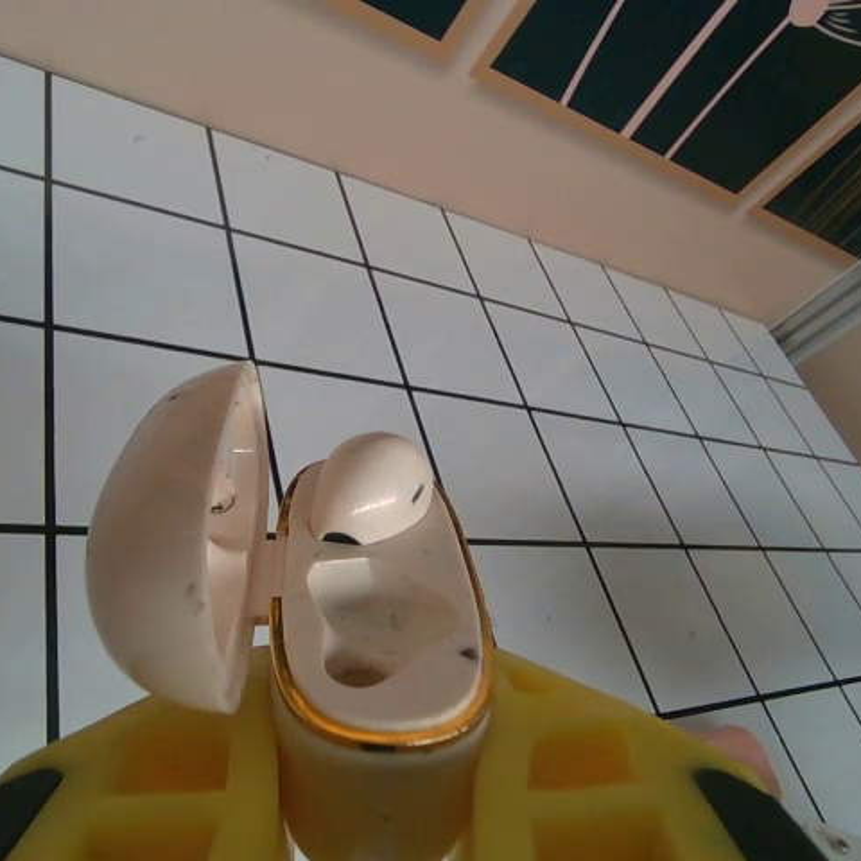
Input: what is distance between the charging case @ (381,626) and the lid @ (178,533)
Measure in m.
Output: Roughly 0.026 metres.
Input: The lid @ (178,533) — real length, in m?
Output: Roughly 0.035 metres.
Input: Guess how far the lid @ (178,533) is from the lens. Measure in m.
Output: Roughly 0.062 metres.
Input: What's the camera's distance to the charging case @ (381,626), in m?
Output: Roughly 0.077 metres.
